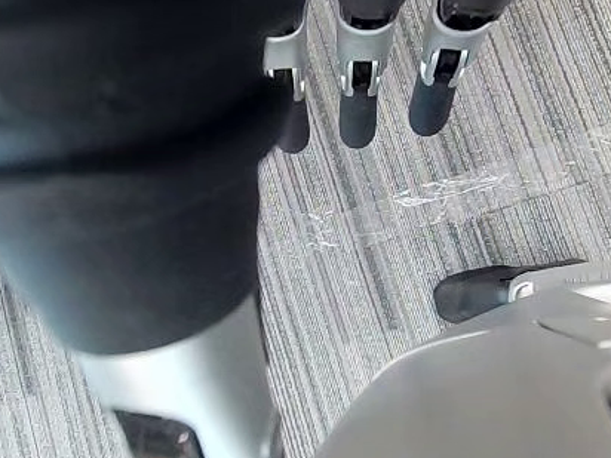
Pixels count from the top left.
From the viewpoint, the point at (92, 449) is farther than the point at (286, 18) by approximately 66.0 centimetres.
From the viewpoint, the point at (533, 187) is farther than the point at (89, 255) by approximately 51.2 centimetres.
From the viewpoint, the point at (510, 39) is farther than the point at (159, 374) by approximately 51.7 centimetres.
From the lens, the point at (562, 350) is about 11.9 centimetres away.
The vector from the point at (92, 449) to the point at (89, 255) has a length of 83.0 centimetres.
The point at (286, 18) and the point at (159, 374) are 5.3 centimetres apart.
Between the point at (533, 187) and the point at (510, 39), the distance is 19.2 centimetres.
